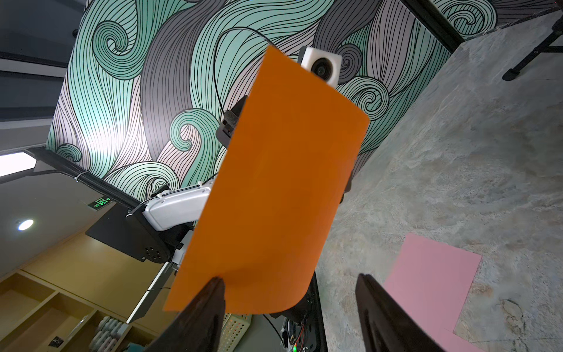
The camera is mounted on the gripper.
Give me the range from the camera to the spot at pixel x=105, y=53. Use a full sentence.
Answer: The range from the camera to the spot at pixel x=105, y=53 is 60.0 centimeters.
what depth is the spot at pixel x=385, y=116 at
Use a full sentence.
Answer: The depth of the spot at pixel x=385, y=116 is 66.8 centimeters.
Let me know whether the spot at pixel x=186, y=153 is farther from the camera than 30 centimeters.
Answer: Yep
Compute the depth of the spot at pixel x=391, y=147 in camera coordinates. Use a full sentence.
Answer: From the viewpoint of this photo, the spot at pixel x=391, y=147 is 57.2 centimeters away.
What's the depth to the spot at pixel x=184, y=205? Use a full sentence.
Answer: The spot at pixel x=184, y=205 sits 34.7 centimeters from the camera.
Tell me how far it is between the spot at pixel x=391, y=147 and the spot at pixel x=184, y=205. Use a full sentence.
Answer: Going straight from the spot at pixel x=391, y=147 to the spot at pixel x=184, y=205 covers 54.6 centimeters.
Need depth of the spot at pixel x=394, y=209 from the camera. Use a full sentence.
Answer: The scene depth at the spot at pixel x=394, y=209 is 43.6 centimeters.
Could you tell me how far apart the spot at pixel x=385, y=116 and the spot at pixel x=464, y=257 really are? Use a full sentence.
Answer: The Euclidean distance from the spot at pixel x=385, y=116 to the spot at pixel x=464, y=257 measures 49.7 centimeters.
